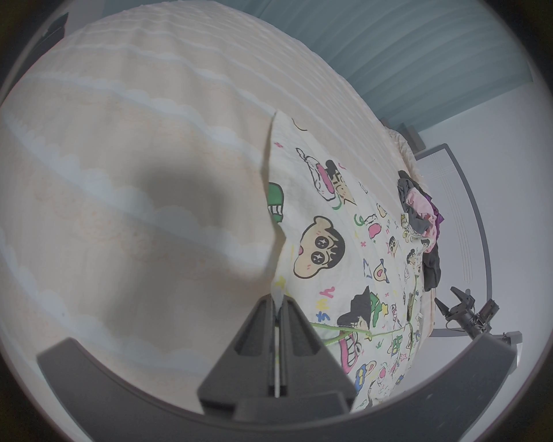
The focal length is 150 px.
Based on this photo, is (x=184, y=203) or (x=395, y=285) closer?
(x=184, y=203)

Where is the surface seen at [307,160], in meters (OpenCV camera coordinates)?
(0.029, -0.055, 0.129)

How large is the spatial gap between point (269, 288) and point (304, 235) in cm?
4.4

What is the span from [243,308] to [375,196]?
28.8cm

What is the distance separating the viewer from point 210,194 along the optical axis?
8.9cm

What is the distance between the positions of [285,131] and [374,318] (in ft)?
0.785

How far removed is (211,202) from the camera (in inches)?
3.49

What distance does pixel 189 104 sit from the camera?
0.304 feet

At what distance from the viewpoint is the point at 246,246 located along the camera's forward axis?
0.094m

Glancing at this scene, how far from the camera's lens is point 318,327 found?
3.55 inches

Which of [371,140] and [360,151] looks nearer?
[360,151]

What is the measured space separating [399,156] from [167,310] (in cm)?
113.5

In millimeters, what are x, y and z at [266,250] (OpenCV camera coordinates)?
(-7, 20, 100)

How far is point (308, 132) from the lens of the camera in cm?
15.7

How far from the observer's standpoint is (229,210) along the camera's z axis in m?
0.093

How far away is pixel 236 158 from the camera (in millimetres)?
106

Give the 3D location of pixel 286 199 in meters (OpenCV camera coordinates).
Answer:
(0.007, -0.015, 0.105)

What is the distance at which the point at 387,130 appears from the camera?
0.916 meters

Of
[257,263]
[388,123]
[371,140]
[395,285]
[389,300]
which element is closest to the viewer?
[257,263]

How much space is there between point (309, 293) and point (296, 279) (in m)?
0.015

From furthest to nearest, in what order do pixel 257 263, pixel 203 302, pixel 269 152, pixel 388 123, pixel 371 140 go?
pixel 388 123
pixel 371 140
pixel 269 152
pixel 257 263
pixel 203 302

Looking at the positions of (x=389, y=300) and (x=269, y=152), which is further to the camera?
(x=389, y=300)

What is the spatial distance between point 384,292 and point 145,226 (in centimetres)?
27.4
